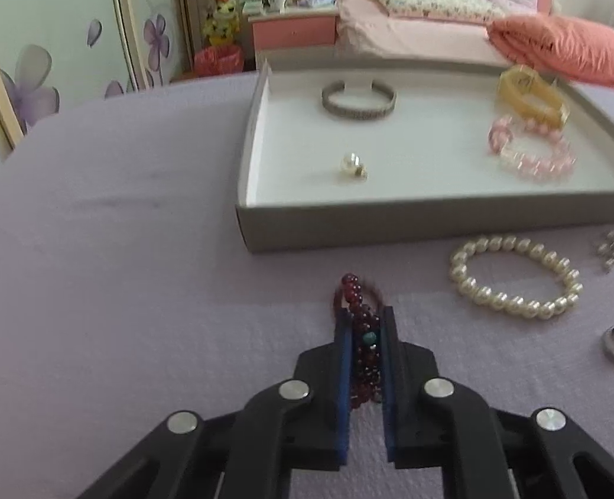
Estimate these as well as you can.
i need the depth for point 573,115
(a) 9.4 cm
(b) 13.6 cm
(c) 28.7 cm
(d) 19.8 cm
c
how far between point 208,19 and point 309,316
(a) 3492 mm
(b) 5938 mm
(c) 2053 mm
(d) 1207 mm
c
